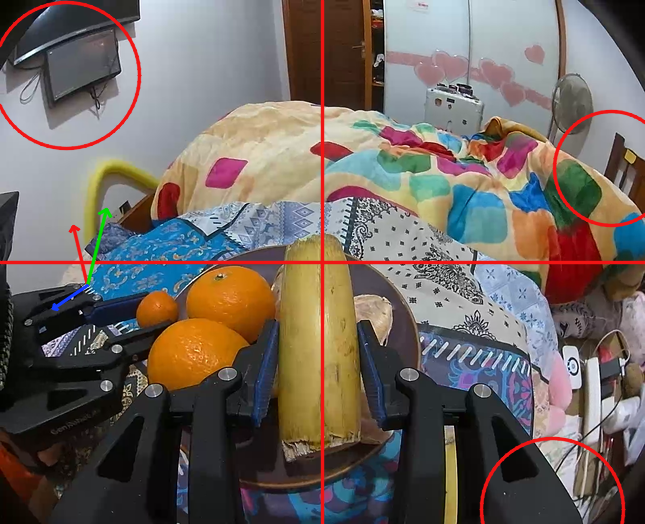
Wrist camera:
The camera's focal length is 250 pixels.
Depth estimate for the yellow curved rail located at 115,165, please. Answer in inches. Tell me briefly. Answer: It's 33.1 inches away.
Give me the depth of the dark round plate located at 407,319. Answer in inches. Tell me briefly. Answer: 6.4 inches.
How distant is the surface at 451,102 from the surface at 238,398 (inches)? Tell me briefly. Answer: Around 63.7 inches.
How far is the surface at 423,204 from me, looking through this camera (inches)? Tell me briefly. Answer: Estimated at 14.7 inches.
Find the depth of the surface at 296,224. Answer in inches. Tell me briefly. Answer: It's roughly 14.4 inches from the lens.
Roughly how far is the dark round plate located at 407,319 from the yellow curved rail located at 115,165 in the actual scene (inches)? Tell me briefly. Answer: About 52.7 inches, straight-line.
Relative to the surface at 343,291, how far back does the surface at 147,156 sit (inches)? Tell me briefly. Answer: 36.6 inches behind.
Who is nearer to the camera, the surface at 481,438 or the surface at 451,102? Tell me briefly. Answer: It looks like the surface at 481,438 is nearer.
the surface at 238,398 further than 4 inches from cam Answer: no
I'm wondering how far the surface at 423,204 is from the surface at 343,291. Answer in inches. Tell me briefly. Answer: Looks like 12.9 inches.
